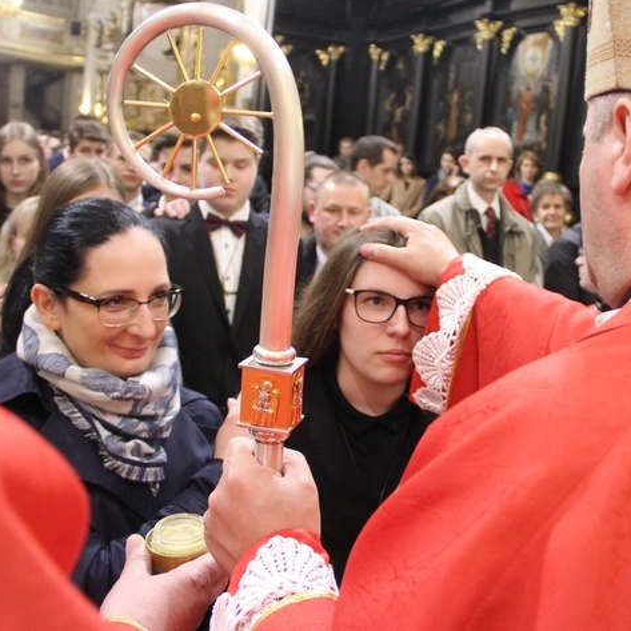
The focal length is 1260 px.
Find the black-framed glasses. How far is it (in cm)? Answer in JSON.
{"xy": [130, 306], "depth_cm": 141.3}
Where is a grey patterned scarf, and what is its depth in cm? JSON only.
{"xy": [111, 400], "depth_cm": 134.3}
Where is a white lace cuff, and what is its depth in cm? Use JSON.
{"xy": [450, 330], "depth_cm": 138.5}
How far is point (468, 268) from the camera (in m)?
1.41
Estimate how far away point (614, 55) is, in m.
1.03
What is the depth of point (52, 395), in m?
1.36
